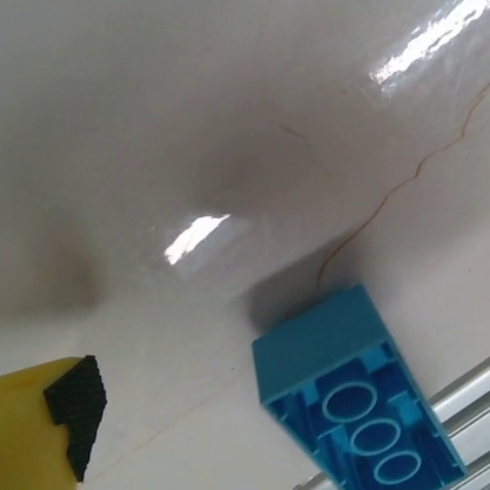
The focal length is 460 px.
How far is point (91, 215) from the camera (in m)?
0.096
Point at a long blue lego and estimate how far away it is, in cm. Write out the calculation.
Location: (337, 384)
Endpoints: (298, 441), (411, 378)
Span in pixels = √((411 - 298)² + (441 - 378)²) = 129 px
True span ≈ 3.0 cm
Distance from the camera = focal length × true span / span in pixels = 460 × 3.0 / 129 = 10.7 cm
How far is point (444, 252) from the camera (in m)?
0.119
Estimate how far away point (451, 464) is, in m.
0.122
